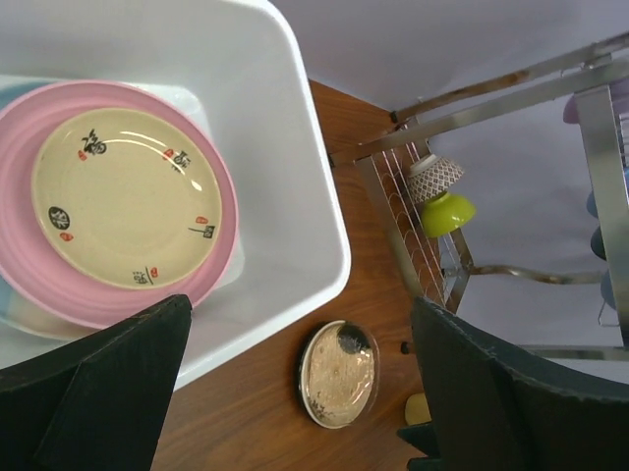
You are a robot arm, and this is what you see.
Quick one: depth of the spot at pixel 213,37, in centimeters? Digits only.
35.3
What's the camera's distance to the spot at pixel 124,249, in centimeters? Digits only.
31.1
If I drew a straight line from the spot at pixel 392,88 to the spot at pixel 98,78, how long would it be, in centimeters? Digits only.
50.0
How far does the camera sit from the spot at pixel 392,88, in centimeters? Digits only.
70.3
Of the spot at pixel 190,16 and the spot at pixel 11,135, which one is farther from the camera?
spot at pixel 190,16
